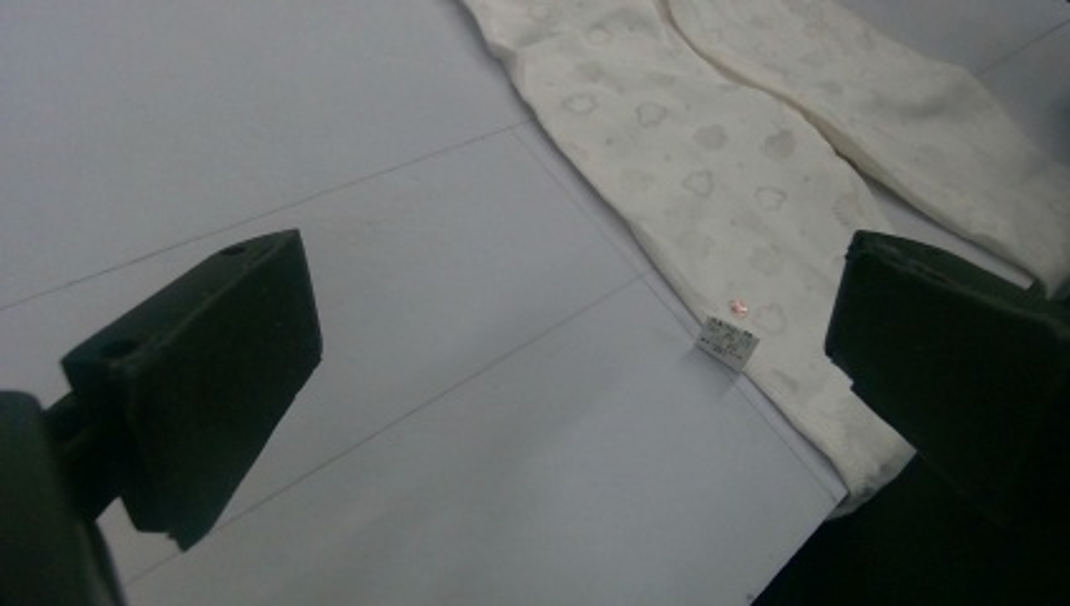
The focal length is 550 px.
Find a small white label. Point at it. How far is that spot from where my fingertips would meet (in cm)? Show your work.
Where the fingertips would meet: pixel (559, 279), depth ≈ 10.8 cm
Small white label: pixel (730, 342), depth ≈ 19.8 cm
Forward = object depth - fingertip depth = 19.8 - 10.8 = 9.0 cm
Right of the fingertips ≈ 6.6 cm
Down from the fingertips ≈ 1.9 cm
Distance = √(forward² + right² + down²) = √(9.0² + 6.6² + 1.9²) = 11.3 cm
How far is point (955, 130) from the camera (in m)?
0.32
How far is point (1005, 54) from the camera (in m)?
0.40
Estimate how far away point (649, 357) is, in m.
0.20
